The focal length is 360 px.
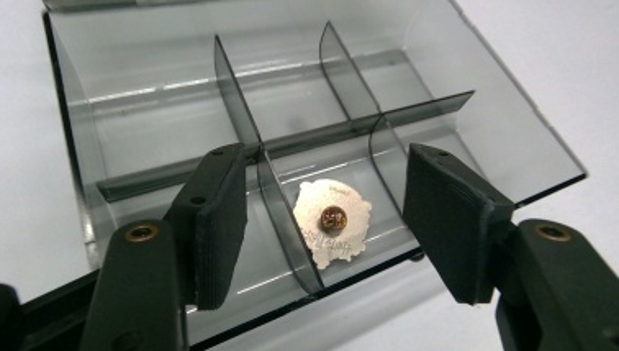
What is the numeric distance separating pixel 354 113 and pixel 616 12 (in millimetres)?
307

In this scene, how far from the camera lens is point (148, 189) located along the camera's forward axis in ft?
0.457

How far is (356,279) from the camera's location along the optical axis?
10.6 centimetres

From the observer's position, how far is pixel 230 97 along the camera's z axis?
0.159 metres

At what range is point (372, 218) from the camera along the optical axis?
0.538 ft

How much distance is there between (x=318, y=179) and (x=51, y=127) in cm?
11.7

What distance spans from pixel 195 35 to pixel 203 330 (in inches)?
4.97

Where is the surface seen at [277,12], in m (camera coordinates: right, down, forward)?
(-0.015, -0.078, 0.167)

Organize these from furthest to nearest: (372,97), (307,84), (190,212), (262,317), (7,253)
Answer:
1. (307,84)
2. (372,97)
3. (7,253)
4. (262,317)
5. (190,212)

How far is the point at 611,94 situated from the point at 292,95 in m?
0.238

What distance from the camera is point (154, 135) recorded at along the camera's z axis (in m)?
0.155

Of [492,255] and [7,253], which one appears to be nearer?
[492,255]

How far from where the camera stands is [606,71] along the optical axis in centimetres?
26.9

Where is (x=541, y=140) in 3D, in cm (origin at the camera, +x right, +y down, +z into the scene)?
(10.3, -1.6, 15.9)

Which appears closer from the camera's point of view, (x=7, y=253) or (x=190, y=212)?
(x=190, y=212)

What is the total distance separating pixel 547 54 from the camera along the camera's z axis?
0.838 ft

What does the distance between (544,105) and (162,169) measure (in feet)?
0.758

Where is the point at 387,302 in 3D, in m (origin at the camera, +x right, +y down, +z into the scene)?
(0.033, 0.054, 0.151)

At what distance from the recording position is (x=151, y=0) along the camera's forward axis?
0.134 meters

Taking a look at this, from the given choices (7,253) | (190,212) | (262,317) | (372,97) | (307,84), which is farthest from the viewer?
(307,84)

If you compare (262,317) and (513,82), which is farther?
(513,82)

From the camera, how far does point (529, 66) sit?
24.3 cm

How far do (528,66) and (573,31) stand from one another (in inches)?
3.18
